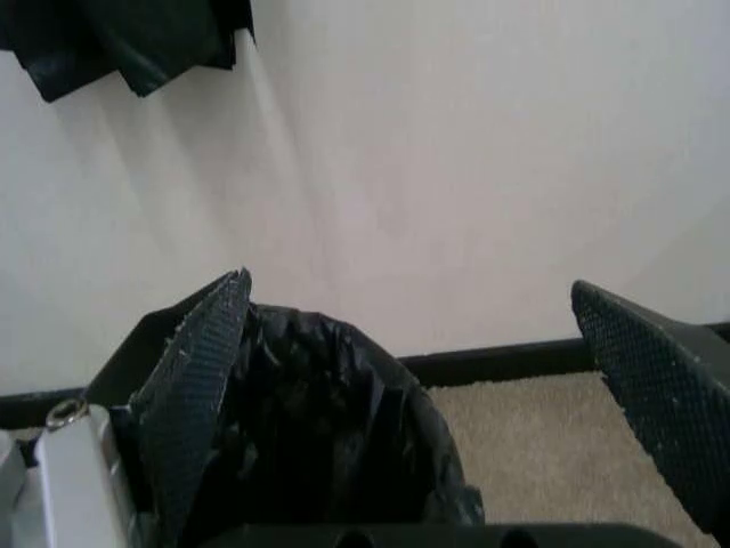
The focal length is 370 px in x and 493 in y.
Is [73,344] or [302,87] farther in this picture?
[73,344]

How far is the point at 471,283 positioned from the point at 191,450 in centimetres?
47.4

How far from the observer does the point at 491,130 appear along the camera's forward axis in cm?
41.9

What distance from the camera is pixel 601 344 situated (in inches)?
4.02

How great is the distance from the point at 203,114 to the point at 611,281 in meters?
0.56

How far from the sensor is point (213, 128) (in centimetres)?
41.1

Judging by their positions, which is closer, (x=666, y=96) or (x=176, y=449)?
(x=176, y=449)

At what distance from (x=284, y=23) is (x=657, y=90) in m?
0.41

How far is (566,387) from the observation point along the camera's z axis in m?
0.56

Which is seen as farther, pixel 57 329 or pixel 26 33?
pixel 57 329

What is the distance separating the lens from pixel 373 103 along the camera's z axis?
0.40 meters

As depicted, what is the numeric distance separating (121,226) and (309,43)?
11.45 inches

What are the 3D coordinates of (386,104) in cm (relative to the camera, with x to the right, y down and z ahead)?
(3.0, -14.2, 40.4)

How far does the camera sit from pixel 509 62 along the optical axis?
1.268ft

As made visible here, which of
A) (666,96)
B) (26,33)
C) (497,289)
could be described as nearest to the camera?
(26,33)

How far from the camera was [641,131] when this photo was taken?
16.64 inches

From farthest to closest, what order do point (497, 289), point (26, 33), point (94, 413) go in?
1. point (497, 289)
2. point (26, 33)
3. point (94, 413)

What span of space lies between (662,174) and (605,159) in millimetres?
79

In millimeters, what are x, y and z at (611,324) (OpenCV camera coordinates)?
(68, 10, 97)

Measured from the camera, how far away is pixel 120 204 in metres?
0.45

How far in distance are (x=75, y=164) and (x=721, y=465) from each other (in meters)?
0.54

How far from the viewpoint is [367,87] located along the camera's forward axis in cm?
39.6

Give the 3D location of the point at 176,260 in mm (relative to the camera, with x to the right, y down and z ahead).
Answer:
(-239, -16, 481)
